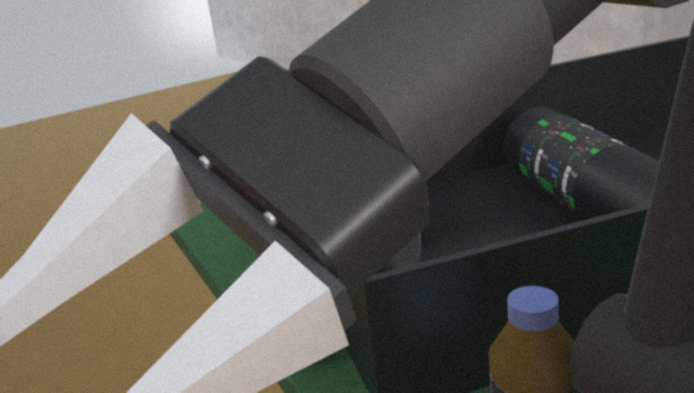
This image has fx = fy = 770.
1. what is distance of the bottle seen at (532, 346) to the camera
1.5 ft
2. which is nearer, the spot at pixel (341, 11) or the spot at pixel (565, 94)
the spot at pixel (565, 94)
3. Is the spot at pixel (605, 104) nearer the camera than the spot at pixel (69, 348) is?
yes
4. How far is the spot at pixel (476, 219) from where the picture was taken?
2.8 ft
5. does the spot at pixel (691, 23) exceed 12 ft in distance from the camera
no
